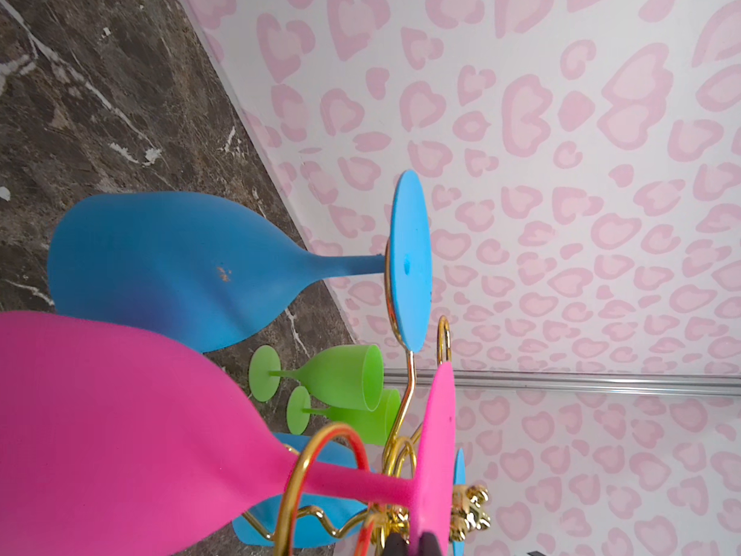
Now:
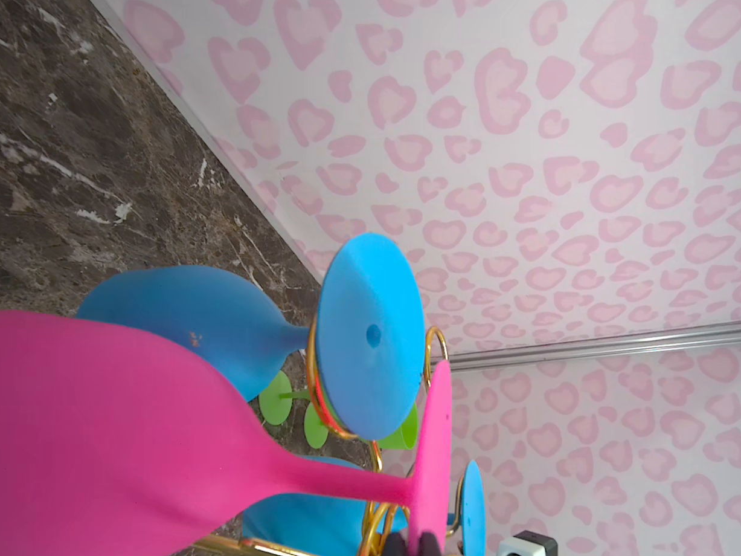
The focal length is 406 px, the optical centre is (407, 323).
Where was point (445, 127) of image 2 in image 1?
[467, 140]
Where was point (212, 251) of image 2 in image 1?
hidden
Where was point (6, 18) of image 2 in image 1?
out of view
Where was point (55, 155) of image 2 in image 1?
[99, 85]
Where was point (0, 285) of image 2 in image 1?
[27, 194]
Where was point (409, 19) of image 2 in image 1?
[452, 31]
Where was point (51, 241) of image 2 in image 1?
[82, 165]
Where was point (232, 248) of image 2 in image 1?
hidden
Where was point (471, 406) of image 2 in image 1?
hidden
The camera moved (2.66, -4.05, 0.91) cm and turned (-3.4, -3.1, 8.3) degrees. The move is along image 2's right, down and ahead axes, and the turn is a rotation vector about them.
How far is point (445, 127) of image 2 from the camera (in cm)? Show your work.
Match in image 1: (467, 140)
Lens distortion: small, but non-square pixels can throw off triangulation
Depth by eye ~ 53.4 cm
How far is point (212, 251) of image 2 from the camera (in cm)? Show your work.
Match in image 1: hidden, so can't triangulate
Depth by eye ~ 50.5 cm
